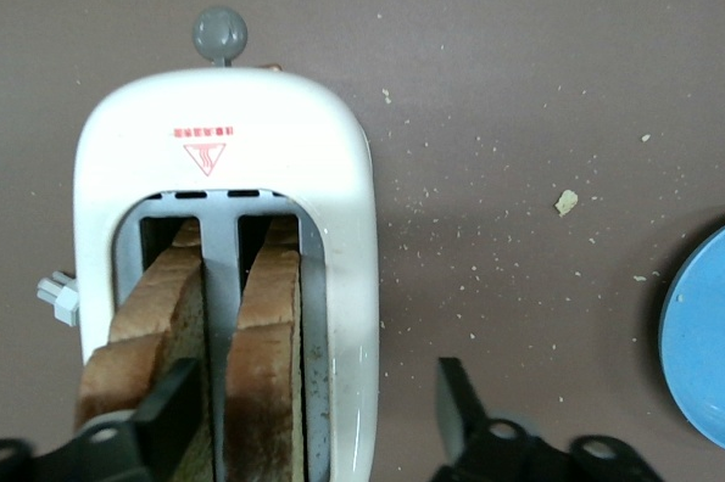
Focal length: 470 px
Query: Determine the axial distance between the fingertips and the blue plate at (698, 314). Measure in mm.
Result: About 189 mm
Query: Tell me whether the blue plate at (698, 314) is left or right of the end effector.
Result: Right
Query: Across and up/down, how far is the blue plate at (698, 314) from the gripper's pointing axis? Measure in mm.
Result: 276 mm right, 45 mm down
